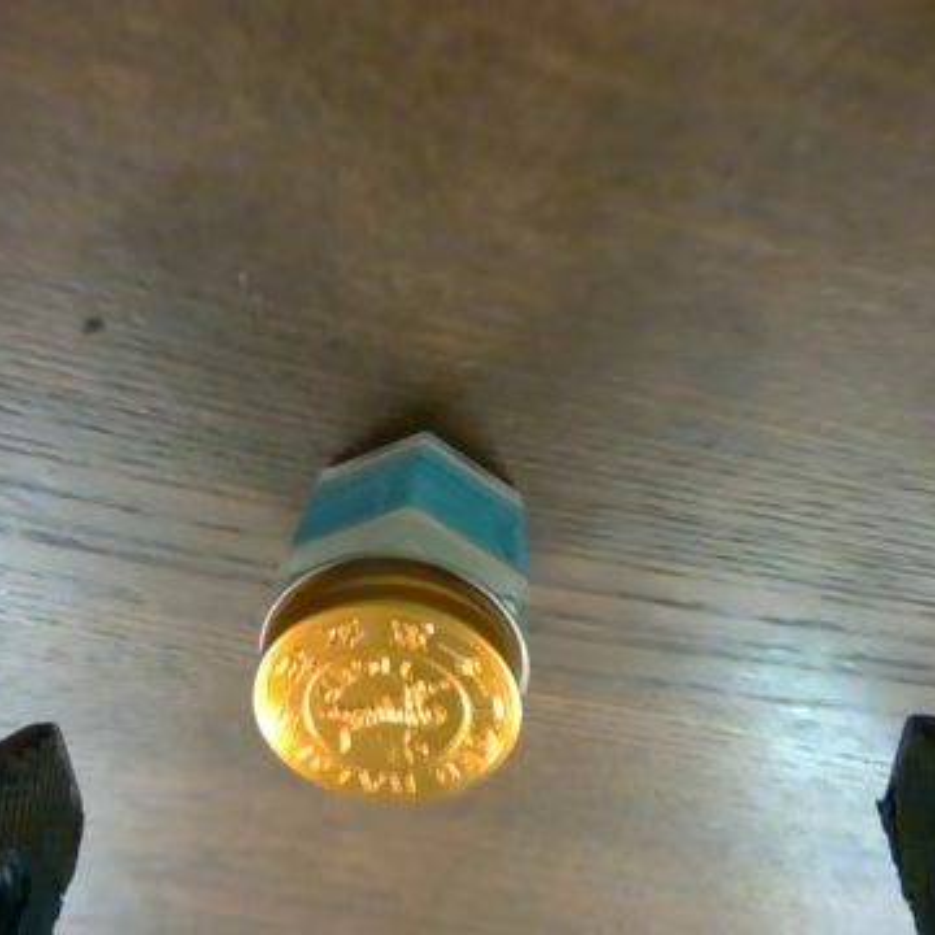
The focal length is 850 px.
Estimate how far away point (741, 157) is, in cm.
13.7
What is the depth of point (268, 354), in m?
0.151
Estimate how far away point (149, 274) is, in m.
0.145
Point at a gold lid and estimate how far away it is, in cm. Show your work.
Position in the image: (388, 702)
Edges: (255, 698), (518, 698)
Size in pixels = 518 - 255 = 263 px
Physical size ≈ 3.7 cm
Depth = focal length * physical size / size in pixels = 850 * 3.7 / 263 = 12.0 cm
